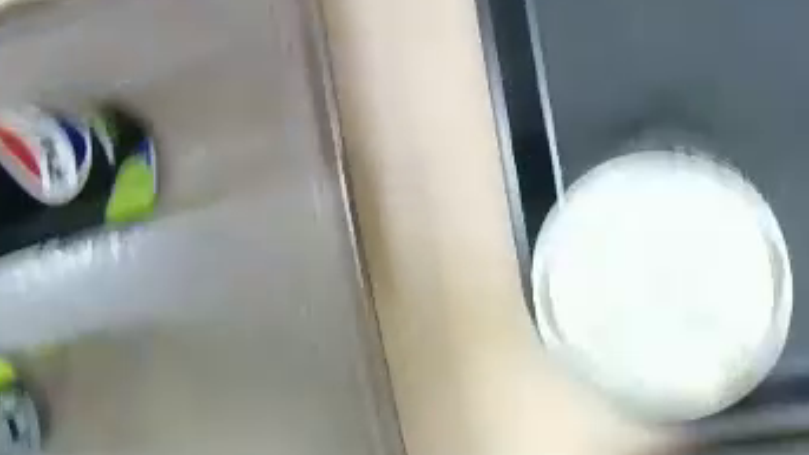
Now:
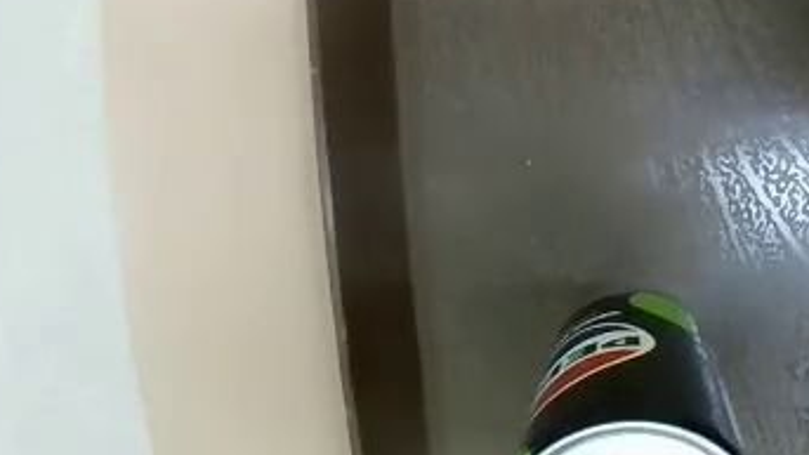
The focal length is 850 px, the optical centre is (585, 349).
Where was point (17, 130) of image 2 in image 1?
out of view
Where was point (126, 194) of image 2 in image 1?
out of view
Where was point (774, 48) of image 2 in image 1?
hidden
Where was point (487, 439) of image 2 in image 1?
out of view
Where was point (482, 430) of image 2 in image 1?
out of view
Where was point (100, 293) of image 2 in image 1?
out of view
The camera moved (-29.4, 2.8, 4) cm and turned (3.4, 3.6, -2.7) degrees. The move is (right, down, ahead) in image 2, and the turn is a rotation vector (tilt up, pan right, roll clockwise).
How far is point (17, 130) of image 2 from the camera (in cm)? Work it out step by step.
In image 1: out of view, so can't triangulate
Estimated depth: about 25.6 cm
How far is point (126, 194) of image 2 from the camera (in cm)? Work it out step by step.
In image 1: out of view, so can't triangulate
Estimated depth: about 26.1 cm
